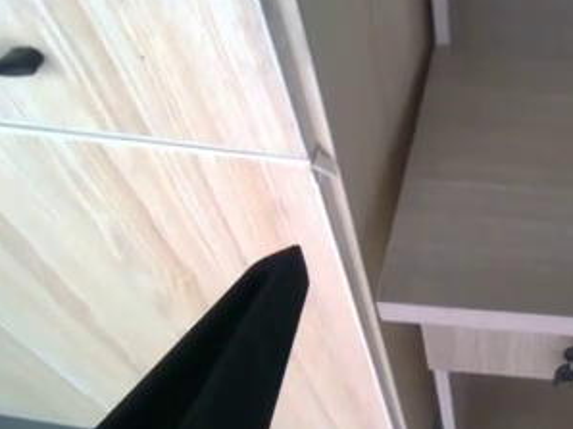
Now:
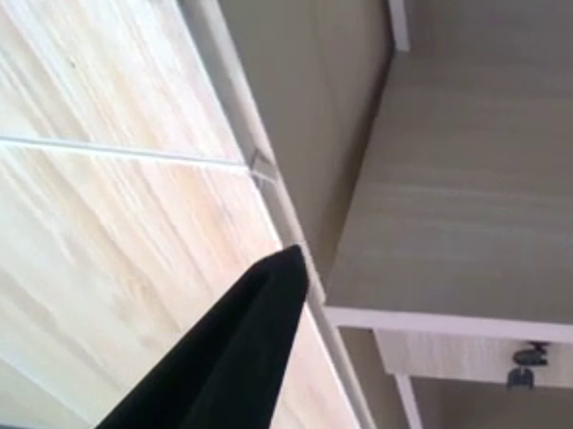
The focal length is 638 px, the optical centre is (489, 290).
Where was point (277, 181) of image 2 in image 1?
[336, 176]
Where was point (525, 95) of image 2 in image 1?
[568, 91]
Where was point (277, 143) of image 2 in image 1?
[337, 138]
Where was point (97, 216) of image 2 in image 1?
[148, 210]
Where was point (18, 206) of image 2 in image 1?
[68, 200]
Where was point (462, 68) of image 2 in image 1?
[503, 63]
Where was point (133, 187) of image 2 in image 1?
[189, 181]
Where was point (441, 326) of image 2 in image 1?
[494, 322]
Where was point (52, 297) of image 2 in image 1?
[92, 290]
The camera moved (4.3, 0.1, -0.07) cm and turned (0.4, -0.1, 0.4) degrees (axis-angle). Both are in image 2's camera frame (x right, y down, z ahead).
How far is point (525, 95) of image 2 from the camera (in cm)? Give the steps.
In image 1: (568, 91)
Lens distortion: small
Corrected for the turn = (568, 91) rotated by (-0.4, 0.1, -0.4) degrees = (568, 95)
Shift in x = 568 - 525 = 43 px
Pixels from centre = 568 - 489 = 79 px
Depth = (focal length * move right - pixels from centre * move ahead) / shift = (638 * 4.3 - 79 * (-0.07)) / 43 = (2743.4 - (-5.53)) / 43 = 2748.93 / 43 = 63.9 cm
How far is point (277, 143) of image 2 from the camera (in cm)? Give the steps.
In image 1: (337, 138)
Lens distortion: small
Corrected for the turn = (337, 138) rotated by (-0.4, 0.1, -0.4) degrees = (337, 144)
Shift in x = 337 - 277 = 60 px
Pixels from centre = 337 - 489 = -152 px
Depth = (focal length * move right - pixels from centre * move ahead) / shift = (638 * 4.3 - (-152) * (-0.07)) / 60 = (2743.4 - 10.64) / 60 = 2732.76 / 60 = 45.5 cm
